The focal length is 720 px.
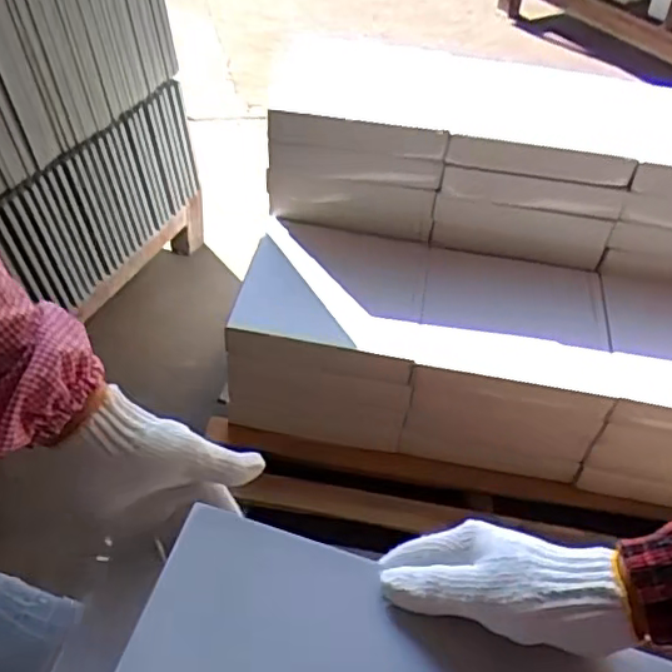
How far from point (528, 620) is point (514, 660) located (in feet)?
0.166

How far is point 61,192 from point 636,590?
48.94 inches

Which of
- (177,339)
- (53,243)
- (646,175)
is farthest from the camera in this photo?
(177,339)

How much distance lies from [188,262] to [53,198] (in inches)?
22.81

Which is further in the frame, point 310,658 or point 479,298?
point 479,298

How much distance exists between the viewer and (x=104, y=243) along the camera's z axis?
4.933ft

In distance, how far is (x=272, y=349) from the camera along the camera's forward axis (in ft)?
3.936

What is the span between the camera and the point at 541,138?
2.061 metres

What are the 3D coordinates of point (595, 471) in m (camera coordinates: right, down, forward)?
(0.449, 0.234, 1.255)

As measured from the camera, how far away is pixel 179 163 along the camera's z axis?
1.717 metres

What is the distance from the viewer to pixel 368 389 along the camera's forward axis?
121.1 cm

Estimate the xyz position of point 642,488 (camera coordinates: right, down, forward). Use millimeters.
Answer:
(534, 266, 1261)

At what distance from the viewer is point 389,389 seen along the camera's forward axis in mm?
1204

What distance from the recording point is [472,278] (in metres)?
1.322

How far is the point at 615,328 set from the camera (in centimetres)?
121.8

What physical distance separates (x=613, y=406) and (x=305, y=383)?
0.504 meters

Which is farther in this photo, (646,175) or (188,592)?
(646,175)

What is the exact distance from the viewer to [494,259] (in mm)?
1333

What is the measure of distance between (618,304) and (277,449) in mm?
648

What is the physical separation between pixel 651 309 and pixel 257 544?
1.032 metres

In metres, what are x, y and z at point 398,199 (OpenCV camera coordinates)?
(0.120, -0.263, 1.388)

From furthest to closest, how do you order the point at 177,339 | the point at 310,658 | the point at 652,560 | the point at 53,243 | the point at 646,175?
the point at 177,339
the point at 53,243
the point at 646,175
the point at 310,658
the point at 652,560

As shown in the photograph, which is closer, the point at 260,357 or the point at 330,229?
the point at 260,357
